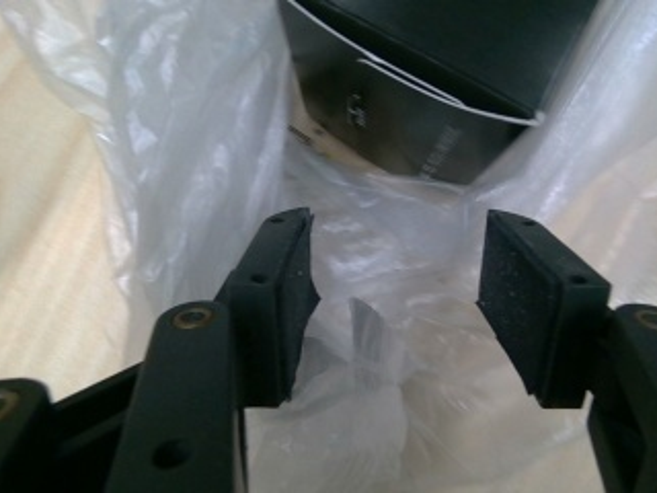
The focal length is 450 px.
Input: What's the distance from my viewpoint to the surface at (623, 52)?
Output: 0.120 m
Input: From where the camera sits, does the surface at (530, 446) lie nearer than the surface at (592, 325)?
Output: nope
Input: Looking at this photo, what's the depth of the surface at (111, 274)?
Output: 0.125 m
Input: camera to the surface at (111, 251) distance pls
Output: 0.126 m
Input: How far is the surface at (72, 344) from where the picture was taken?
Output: 0.124 m
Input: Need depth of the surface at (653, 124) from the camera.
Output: 0.121 m
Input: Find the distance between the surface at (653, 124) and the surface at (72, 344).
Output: 0.174 m
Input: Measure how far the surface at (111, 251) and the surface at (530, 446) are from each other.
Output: 0.123 m
